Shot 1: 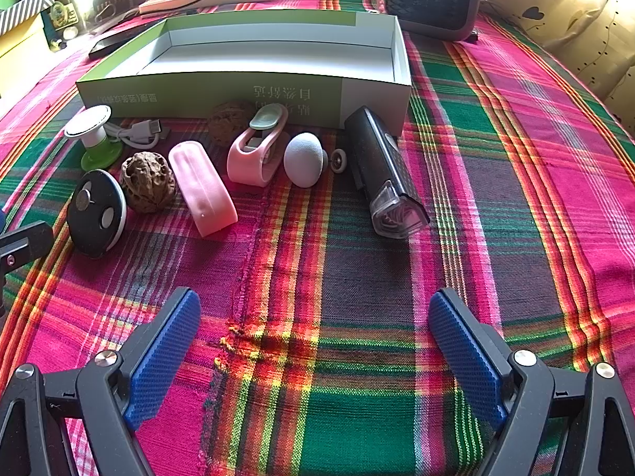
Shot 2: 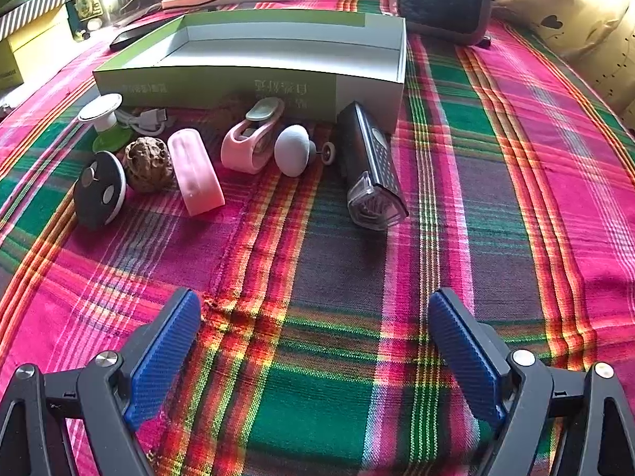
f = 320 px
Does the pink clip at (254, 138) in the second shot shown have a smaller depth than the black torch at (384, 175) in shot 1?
no
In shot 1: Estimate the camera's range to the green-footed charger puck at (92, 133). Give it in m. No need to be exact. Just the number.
0.16
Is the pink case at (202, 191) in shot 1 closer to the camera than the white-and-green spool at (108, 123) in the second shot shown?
yes
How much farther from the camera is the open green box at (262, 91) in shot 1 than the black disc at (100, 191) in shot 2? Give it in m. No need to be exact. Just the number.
0.03
